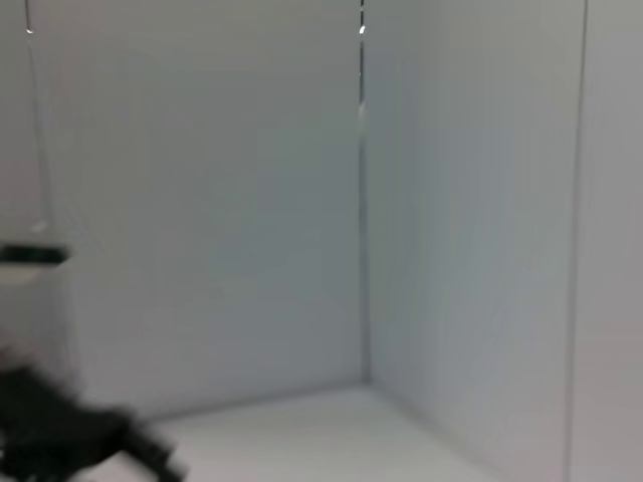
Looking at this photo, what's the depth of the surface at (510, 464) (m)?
0.623 metres
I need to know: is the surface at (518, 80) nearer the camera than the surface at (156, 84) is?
yes
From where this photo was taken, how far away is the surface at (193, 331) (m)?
0.778 metres
